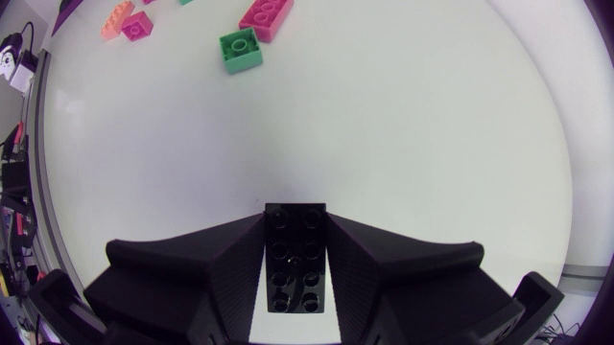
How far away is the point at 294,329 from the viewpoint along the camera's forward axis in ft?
0.469

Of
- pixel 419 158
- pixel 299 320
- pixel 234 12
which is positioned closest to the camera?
pixel 299 320

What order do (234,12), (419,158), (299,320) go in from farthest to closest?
(234,12) → (419,158) → (299,320)

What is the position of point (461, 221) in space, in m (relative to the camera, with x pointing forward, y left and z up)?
(0.161, -0.156, -0.058)

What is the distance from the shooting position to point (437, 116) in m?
0.177

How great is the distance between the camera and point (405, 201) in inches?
6.41

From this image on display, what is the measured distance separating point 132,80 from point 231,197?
0.571ft

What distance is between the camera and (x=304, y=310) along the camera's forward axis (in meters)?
0.099

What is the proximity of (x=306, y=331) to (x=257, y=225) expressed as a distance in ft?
0.420

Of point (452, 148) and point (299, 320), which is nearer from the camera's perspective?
point (299, 320)

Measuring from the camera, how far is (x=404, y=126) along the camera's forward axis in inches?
6.83

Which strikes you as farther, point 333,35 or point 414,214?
point 333,35

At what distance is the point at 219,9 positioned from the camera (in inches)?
7.56

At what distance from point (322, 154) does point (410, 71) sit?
0.413 ft

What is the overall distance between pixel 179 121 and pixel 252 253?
0.461ft

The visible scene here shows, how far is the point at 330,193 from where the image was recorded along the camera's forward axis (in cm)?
16.3

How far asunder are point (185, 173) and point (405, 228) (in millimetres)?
186

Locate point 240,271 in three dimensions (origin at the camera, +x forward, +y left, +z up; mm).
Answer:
(67, 20, -38)

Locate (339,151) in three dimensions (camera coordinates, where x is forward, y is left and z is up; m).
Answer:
(0.168, -0.031, 0.007)

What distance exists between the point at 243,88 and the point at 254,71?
0.063 feet

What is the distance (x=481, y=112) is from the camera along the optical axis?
181mm

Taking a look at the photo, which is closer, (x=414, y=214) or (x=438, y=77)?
(x=414, y=214)

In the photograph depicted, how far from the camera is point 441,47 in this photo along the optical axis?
0.193m
